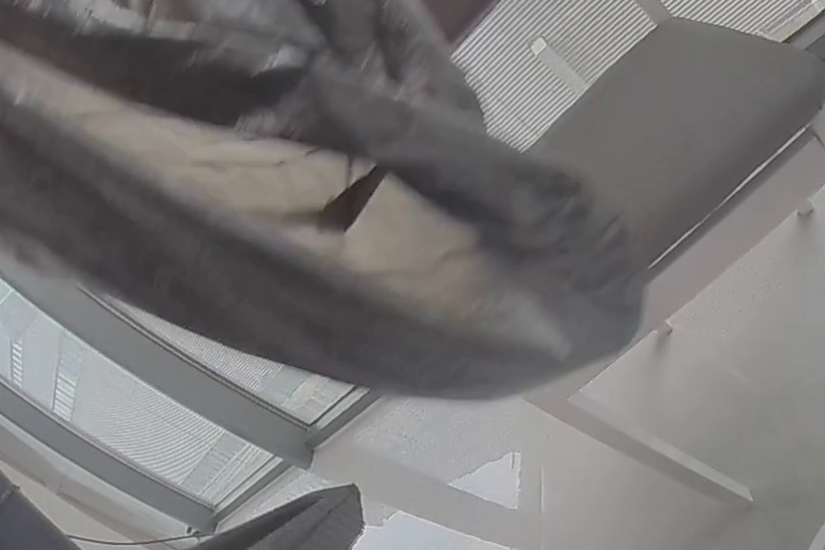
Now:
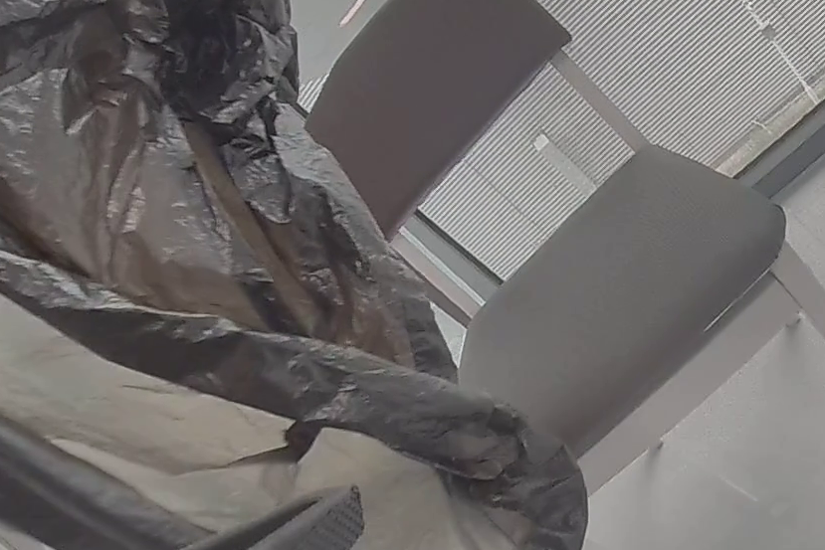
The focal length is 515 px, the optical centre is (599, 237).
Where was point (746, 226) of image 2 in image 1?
[786, 82]
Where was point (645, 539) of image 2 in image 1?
[657, 411]
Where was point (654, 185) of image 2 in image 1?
[683, 48]
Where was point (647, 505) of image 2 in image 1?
[655, 391]
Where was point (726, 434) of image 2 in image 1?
[737, 320]
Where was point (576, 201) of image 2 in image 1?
[586, 88]
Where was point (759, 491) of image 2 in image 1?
[770, 376]
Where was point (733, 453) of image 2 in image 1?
[744, 339]
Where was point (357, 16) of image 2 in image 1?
out of view
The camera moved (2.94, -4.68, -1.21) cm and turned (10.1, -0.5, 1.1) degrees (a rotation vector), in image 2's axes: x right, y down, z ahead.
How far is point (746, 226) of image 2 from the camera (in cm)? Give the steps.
Same point in image 1: (786, 82)
Lens distortion: too large to triangulate
Estimated depth ≈ 37.8 cm
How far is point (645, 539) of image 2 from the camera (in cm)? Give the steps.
Same point in image 1: (657, 411)
Lens distortion: too large to triangulate
Estimated depth ≈ 77.6 cm
